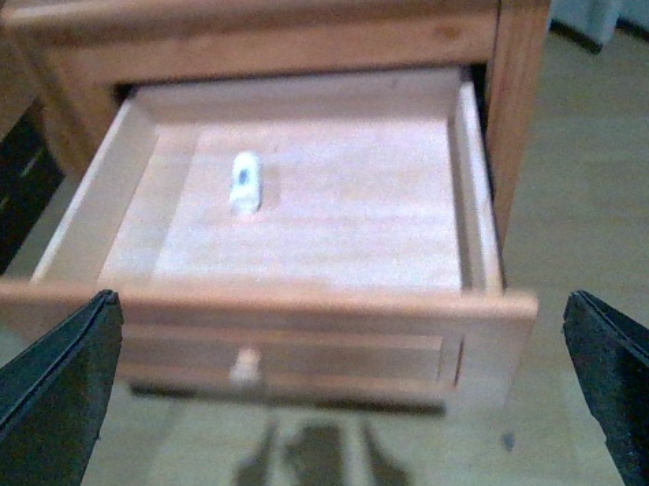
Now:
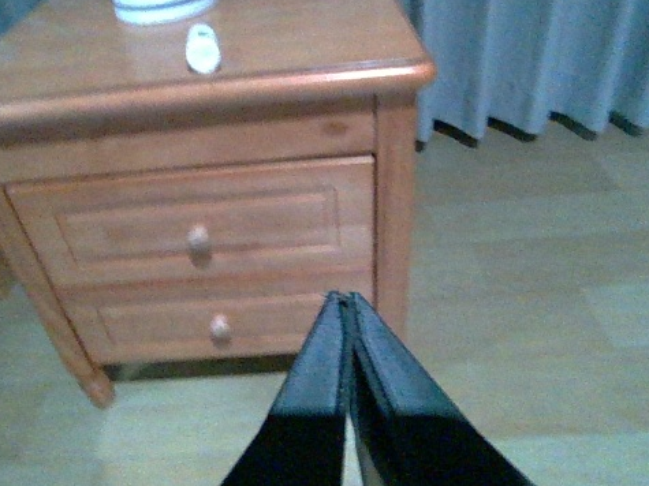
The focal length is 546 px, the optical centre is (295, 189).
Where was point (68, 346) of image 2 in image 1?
hidden
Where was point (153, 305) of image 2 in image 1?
hidden
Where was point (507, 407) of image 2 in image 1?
hidden
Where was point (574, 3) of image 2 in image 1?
out of view
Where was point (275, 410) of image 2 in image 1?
on the gripper
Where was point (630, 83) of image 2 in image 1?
out of view
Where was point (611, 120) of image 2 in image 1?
out of view
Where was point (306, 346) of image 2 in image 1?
on the gripper
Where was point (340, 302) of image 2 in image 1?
on the gripper
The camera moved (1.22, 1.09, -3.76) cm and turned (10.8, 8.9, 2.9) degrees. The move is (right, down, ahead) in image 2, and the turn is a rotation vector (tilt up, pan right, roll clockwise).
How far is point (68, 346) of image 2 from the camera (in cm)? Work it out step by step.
Same point in image 1: hidden, so can't triangulate
Depth by eye ≈ 68.3 cm
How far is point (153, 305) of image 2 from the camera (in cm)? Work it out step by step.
Same point in image 1: hidden, so can't triangulate
Depth by eye ≈ 64.4 cm
